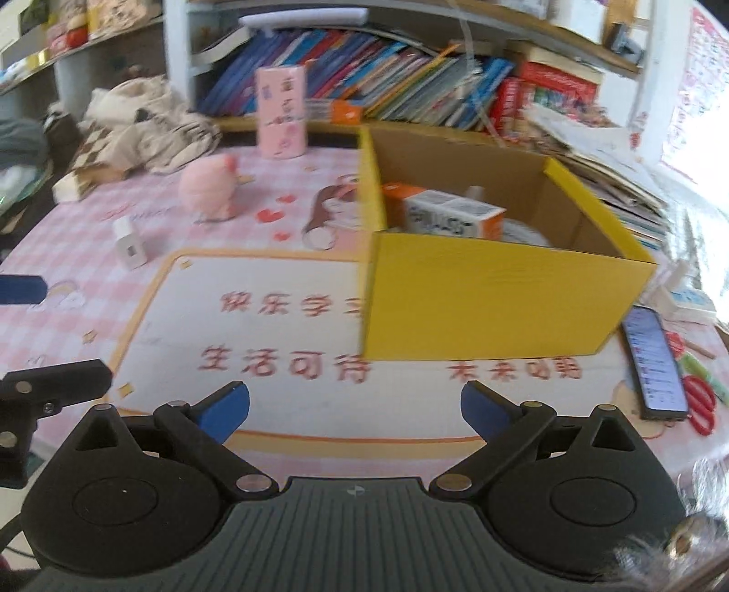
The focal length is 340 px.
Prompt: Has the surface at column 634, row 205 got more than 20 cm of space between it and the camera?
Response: yes

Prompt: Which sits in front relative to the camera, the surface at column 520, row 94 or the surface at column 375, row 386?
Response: the surface at column 375, row 386

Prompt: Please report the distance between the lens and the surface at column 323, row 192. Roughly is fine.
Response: roughly 46 cm

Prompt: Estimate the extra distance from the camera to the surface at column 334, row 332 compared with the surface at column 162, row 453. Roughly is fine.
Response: roughly 21 cm

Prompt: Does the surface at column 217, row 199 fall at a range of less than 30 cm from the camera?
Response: no

